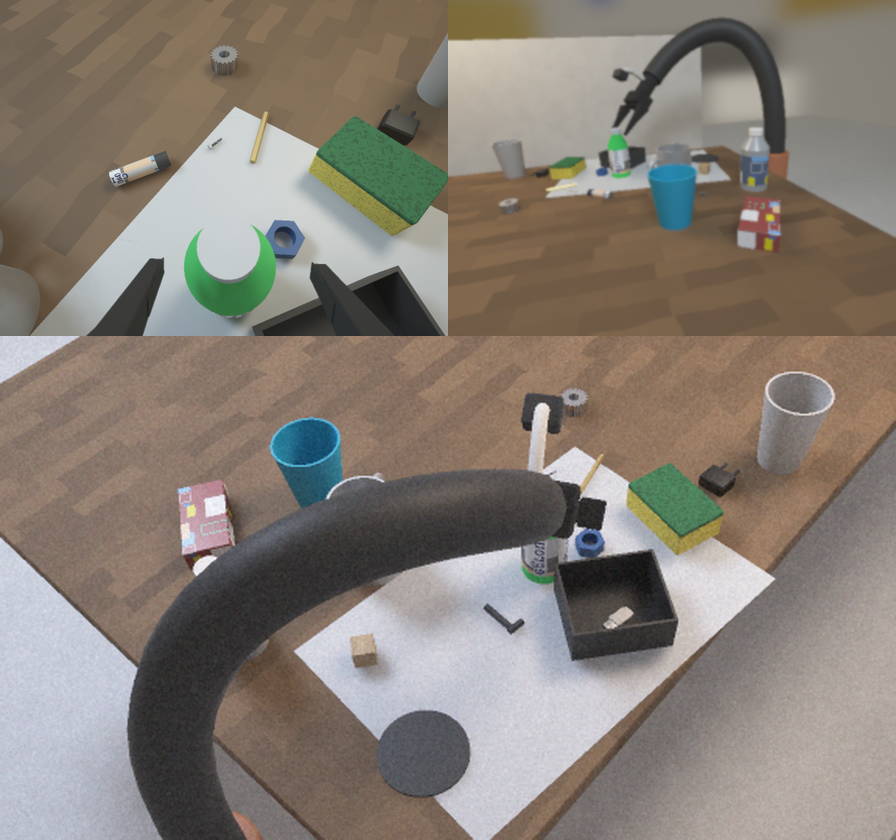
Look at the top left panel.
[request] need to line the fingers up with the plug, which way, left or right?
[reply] Right
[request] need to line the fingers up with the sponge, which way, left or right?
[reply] Right
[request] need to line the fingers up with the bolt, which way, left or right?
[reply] Left
